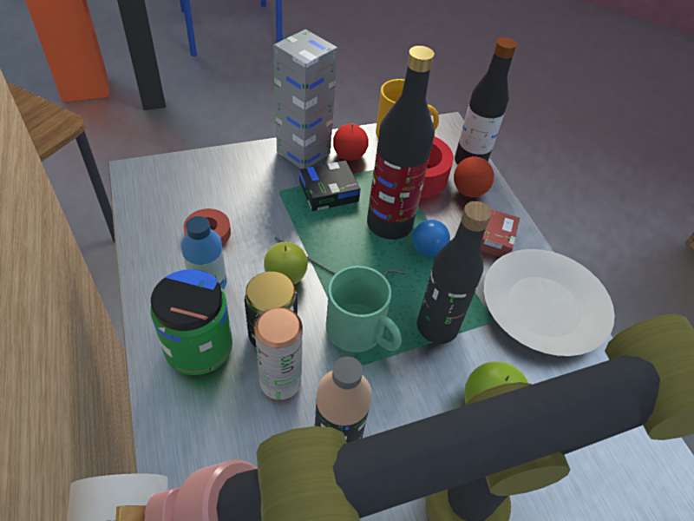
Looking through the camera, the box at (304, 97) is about 886 mm away.
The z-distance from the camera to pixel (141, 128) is 2198 mm.
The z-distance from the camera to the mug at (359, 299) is 818 mm.
